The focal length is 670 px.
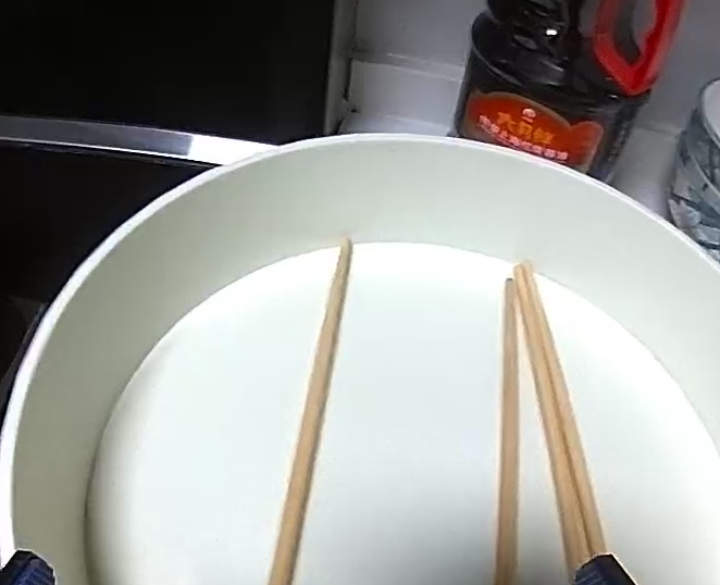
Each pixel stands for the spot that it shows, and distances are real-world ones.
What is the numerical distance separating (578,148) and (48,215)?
29.0 centimetres

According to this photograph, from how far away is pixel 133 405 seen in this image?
247 mm

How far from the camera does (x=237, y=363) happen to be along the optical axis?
0.872ft

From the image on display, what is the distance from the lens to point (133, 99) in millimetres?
381

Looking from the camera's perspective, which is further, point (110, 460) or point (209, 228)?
point (209, 228)

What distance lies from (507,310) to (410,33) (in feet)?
0.705

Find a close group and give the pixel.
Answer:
(563,474)

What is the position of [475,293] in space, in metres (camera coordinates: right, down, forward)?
(0.054, 0.000, 0.306)

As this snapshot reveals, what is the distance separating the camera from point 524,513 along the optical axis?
0.235m

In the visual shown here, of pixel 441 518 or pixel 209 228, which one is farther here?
pixel 209 228

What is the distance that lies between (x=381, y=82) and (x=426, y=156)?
0.160 meters

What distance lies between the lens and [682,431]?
0.888 ft

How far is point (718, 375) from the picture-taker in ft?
0.869

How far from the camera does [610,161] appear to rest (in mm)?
342

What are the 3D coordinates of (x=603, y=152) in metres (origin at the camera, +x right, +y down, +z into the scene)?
(0.127, -0.075, 0.329)

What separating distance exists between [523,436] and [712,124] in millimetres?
215

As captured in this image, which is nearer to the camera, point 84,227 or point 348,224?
point 348,224

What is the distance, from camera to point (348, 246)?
0.309 metres
